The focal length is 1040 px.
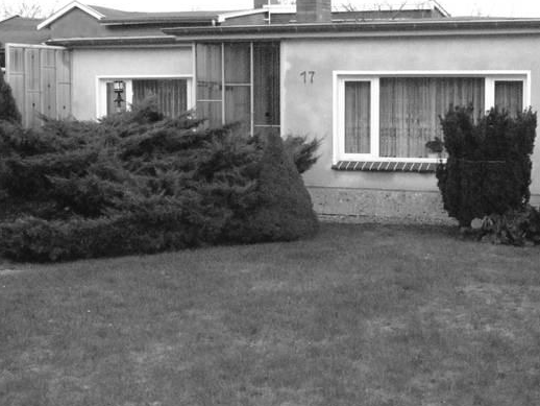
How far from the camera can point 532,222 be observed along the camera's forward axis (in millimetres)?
13894

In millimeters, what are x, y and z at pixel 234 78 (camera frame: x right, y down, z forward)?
(-620, -2145, 18070)

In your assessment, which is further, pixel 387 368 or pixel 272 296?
pixel 272 296

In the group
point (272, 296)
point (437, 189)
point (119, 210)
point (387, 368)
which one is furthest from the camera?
point (437, 189)

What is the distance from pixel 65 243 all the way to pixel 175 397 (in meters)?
5.85

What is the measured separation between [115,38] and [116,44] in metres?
0.12

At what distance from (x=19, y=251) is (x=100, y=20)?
19228 millimetres

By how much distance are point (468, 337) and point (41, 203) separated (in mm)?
6384

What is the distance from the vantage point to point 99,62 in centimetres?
2013

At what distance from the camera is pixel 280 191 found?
554 inches

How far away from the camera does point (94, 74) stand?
796 inches

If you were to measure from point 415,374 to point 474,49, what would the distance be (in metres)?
9.22

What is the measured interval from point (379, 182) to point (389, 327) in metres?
7.62

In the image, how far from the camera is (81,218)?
12.8 metres

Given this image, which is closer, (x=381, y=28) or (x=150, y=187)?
(x=150, y=187)

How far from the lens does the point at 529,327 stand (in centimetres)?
920

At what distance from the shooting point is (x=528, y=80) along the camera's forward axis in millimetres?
15683

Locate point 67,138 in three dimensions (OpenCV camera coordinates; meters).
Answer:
(-2.57, -0.83, 13.47)

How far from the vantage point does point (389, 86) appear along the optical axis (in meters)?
16.7

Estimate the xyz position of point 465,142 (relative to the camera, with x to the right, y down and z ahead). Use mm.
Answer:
(2661, -822, 14074)

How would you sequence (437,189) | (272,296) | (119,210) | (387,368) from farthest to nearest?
(437,189)
(119,210)
(272,296)
(387,368)

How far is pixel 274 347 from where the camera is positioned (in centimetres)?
858

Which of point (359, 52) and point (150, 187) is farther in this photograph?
point (359, 52)
